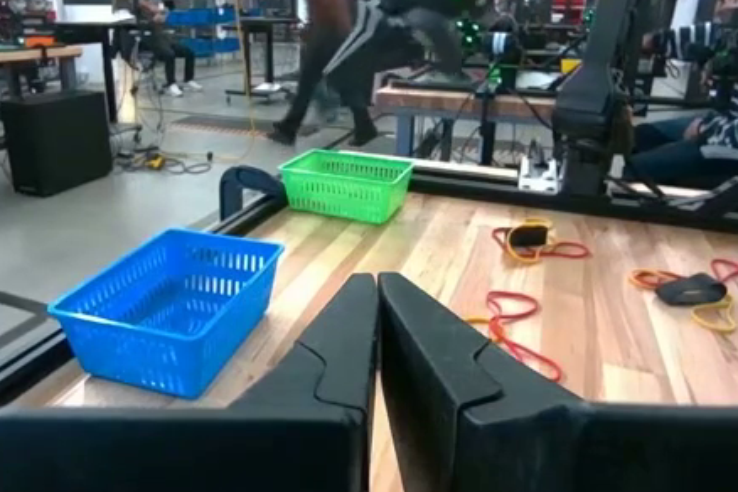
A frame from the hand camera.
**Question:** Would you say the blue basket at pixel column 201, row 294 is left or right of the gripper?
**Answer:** Looks like left.

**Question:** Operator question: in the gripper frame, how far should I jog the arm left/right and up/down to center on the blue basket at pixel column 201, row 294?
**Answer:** The gripper should go 12.4 centimeters to the left and 17.9 centimeters down.

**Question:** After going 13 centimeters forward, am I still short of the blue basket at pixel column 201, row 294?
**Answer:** Yep

